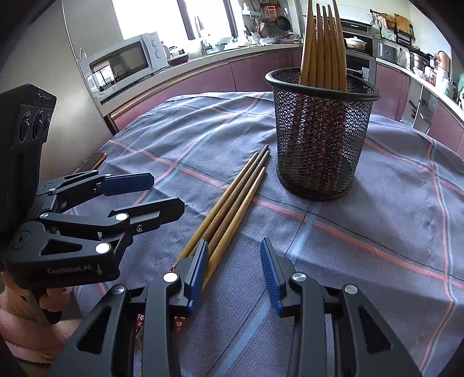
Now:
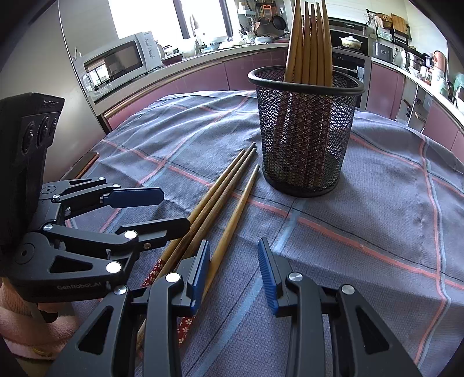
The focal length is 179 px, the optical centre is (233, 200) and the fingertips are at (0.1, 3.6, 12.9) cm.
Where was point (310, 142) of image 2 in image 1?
[326, 146]
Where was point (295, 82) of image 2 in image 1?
[311, 85]
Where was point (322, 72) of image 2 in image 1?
[337, 76]
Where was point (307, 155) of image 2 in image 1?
[323, 160]
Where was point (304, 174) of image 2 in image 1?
[320, 178]
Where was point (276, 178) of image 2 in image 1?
[292, 182]
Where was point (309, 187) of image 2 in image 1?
[325, 191]
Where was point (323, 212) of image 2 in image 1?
[338, 216]
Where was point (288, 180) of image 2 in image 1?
[304, 184]
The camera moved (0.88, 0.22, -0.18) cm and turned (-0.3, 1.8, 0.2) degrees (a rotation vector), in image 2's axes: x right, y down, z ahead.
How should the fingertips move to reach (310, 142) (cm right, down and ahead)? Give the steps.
Same point in image 1: (326, 146)
Lens distortion: too large to triangulate
Depth ≈ 10.9 cm
Right of the camera ≈ 5.3 cm
Down from the camera ≈ -4.0 cm
From the fingertips = (right, down, depth) - fingertips = (5.3, -4.0, 10.9) - (0.1, 3.6, 12.9) = (5.2, -7.6, -2.0) cm
Between the fingers? no
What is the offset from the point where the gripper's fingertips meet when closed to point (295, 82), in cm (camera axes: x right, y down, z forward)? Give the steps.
Same point in image 1: (311, 85)
Lens distortion: too large to triangulate
Depth ≈ 12.4 cm
Right of the camera ≈ 5.5 cm
Down from the camera ≈ -10.4 cm
From the fingertips = (right, down, depth) - fingertips = (5.5, -10.4, 12.4) - (0.1, 3.6, 12.9) = (5.4, -14.0, -0.5) cm
Between the fingers? no
